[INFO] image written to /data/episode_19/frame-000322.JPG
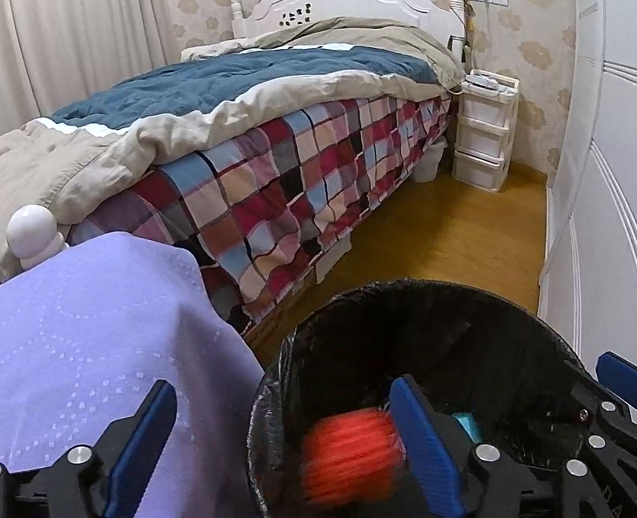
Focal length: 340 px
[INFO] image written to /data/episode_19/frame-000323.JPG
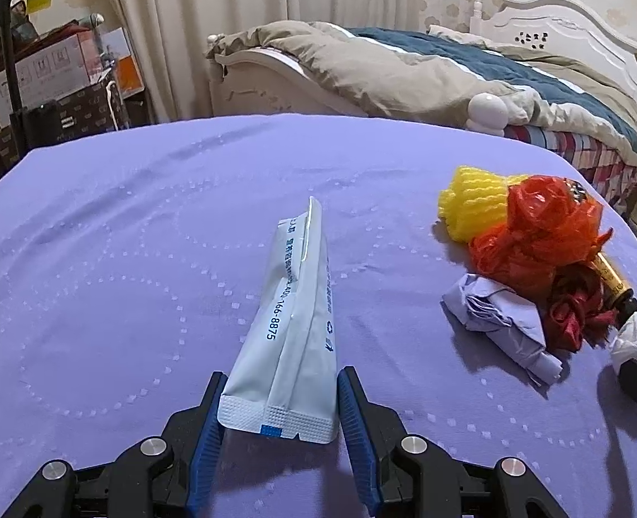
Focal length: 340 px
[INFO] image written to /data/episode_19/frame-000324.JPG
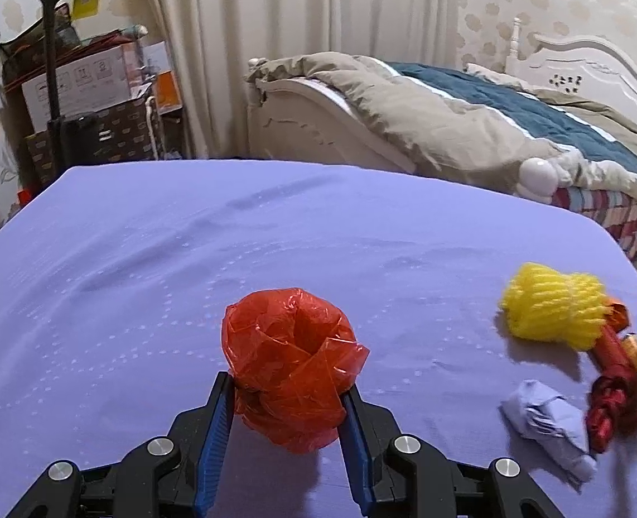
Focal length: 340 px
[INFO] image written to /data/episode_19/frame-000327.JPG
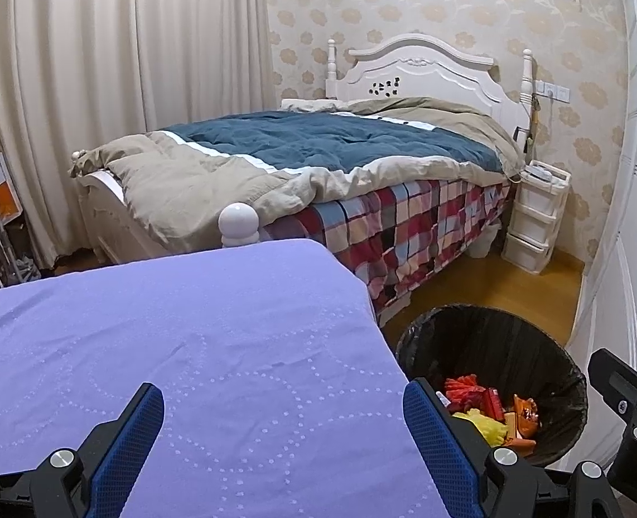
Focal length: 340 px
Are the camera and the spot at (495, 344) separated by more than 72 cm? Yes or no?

no

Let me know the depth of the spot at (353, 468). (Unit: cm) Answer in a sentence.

It's roughly 19.2 cm from the lens.

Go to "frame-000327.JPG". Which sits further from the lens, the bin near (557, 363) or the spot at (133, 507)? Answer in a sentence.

The bin near (557, 363) sits farther back.

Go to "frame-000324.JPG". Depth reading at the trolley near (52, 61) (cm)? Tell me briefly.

Estimated at 47.9 cm.

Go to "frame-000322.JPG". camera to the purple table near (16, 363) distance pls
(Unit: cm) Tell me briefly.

15.5 cm or so.

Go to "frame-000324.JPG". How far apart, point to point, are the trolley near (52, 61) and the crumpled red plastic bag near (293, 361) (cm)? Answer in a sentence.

My estimate is 82.6 cm.

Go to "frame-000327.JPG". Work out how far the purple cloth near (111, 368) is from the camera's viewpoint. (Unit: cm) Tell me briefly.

Somewhere near 26.0 cm.

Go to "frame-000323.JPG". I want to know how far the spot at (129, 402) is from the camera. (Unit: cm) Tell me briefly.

Close to 12.3 cm.

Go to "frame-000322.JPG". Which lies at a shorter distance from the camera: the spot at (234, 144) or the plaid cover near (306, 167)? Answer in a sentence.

The spot at (234, 144) sits closer.

